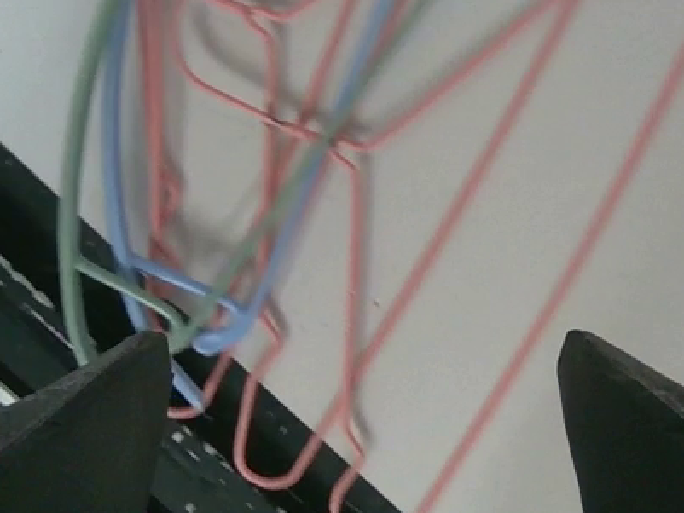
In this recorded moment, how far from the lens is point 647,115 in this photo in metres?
0.343

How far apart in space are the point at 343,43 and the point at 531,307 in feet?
0.510

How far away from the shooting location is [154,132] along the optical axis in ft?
1.148

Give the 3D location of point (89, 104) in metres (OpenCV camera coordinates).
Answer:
(-0.117, -0.070, 0.345)

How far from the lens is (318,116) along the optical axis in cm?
34.7

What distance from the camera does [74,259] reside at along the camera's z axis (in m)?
0.331

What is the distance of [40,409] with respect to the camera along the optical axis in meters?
0.101

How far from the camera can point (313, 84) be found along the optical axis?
0.345 meters

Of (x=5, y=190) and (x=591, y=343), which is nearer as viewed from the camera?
(x=591, y=343)

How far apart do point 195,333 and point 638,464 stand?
27.5 cm

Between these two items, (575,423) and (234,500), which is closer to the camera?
(575,423)

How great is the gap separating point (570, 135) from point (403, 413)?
0.521 ft

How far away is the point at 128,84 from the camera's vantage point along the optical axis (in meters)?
0.348

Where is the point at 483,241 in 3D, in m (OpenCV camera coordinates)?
(0.069, -0.007, 0.354)

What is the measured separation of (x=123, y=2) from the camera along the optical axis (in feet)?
1.111

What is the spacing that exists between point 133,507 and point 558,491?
0.299m

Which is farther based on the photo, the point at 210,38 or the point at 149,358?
the point at 210,38
